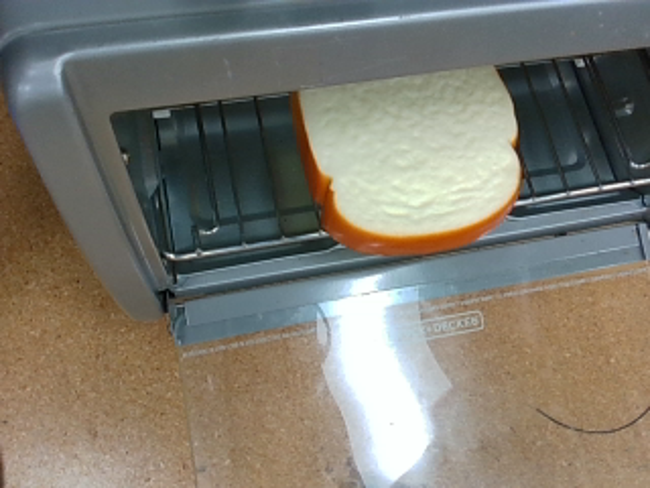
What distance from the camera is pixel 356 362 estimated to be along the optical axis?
1.326ft

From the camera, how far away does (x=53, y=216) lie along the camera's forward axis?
41.7 centimetres

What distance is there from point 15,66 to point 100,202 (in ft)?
0.187

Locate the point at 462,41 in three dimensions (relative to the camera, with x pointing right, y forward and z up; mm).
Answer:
(43, 210, 68)

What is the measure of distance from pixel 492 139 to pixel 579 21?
0.269 feet

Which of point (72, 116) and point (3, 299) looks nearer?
point (72, 116)

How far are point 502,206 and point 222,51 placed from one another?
0.486 ft

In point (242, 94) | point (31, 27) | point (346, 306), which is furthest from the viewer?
point (346, 306)

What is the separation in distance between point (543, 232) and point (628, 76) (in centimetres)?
10.5

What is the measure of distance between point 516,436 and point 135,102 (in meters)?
0.318

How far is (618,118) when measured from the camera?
0.359m

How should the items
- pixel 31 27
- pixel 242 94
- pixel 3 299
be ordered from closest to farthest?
pixel 31 27, pixel 242 94, pixel 3 299

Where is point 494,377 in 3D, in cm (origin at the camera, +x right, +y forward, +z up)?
(10.5, 41.1, -8.9)

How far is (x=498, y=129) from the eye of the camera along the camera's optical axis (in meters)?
0.293

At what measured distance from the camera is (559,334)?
0.427 meters

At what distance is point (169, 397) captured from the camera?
0.385m

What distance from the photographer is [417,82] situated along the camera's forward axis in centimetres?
29.8

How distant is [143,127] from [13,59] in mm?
102

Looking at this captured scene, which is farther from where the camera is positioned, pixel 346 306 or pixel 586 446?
pixel 586 446

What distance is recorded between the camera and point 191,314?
0.332 m

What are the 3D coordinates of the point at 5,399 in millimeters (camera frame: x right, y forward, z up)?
(-198, 375, -94)

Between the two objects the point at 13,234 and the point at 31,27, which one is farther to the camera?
the point at 13,234

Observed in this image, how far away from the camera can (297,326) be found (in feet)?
1.128
